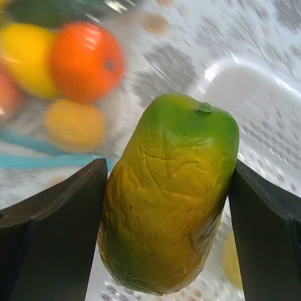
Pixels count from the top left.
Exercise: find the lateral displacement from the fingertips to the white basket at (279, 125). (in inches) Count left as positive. -4.5
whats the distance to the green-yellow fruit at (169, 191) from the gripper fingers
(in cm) 3.5
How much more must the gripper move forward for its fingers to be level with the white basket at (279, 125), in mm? 111
